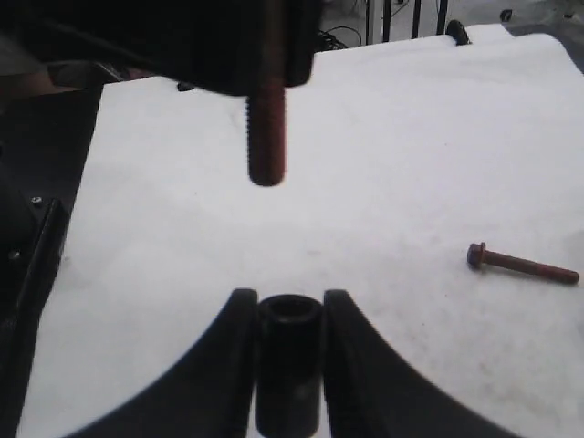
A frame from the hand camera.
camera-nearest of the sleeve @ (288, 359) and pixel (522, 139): sleeve @ (288, 359)
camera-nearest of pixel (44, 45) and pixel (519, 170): pixel (44, 45)
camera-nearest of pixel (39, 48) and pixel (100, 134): pixel (39, 48)
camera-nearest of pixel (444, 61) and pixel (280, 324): pixel (280, 324)
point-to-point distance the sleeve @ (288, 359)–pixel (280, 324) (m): 0.009
